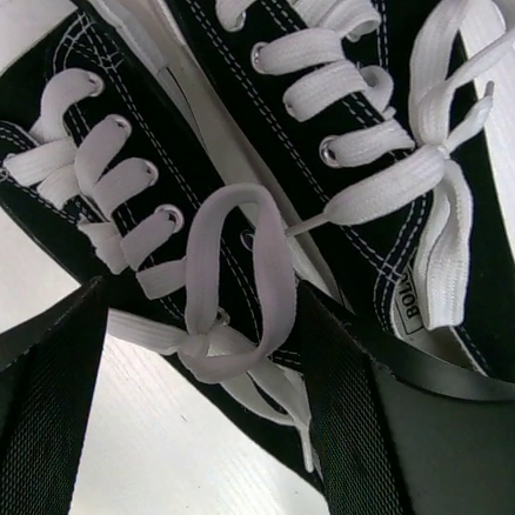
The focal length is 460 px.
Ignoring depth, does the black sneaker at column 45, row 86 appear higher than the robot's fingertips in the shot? Yes
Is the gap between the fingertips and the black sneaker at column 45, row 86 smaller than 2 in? No
